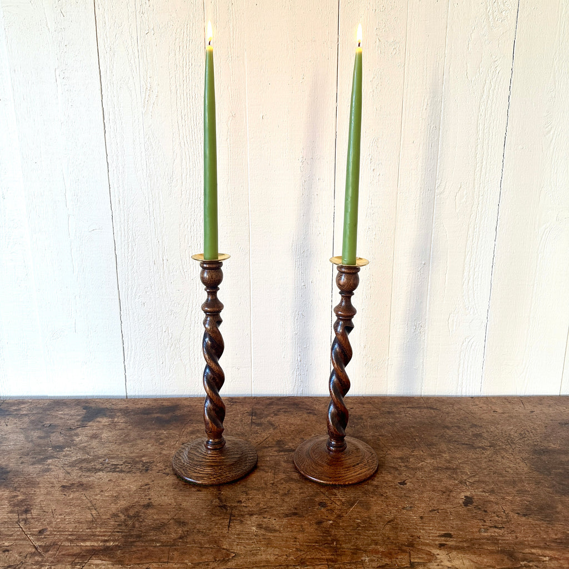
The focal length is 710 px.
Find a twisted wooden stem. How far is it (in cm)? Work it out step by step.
Location: (213, 354)
Opposite edges: (211, 260), (215, 448)
Span in the image = sqrt((215 - 211)^2 + (448 - 260)^2) = 188 px
Actual span ≈ 25.8 cm
Distance = focal length * actual span / span in the image = 710 * 25.8 / 188 = 97.4 cm
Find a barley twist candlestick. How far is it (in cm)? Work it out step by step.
Location: (214, 445)
Opposite edges: (211, 261), (214, 483)
Span in the image = sqrt((214 - 211)^2 + (483 - 261)^2) = 222 px
Actual span ≈ 30.6 cm
Distance = focal length * actual span / span in the image = 710 * 30.6 / 222 = 97.9 cm
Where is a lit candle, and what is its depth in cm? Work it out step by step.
Location: (354, 160)
Opposite edges: (347, 263), (360, 24)
Span in the image = sqrt((360 - 347)^2 + (263 - 24)^2) = 239 px
Actual span ≈ 31.6 cm
Distance = focal length * actual span / span in the image = 710 * 31.6 / 239 = 93.9 cm
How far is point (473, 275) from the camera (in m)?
1.19
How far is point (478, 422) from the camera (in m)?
1.11
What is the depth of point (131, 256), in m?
1.18
